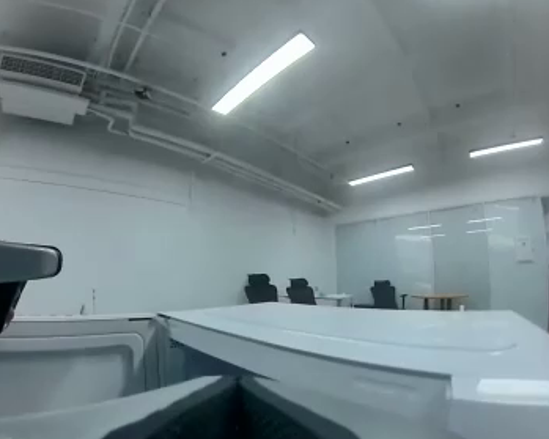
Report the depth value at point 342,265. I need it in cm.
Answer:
Roughly 615.0 cm.
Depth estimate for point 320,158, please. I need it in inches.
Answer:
Looks like 227.0 in.
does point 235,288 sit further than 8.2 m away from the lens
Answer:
No
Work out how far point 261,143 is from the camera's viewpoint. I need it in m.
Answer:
Its depth is about 4.831 m.
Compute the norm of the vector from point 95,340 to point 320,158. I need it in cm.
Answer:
About 592.0 cm apart.
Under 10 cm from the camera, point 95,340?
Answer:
No
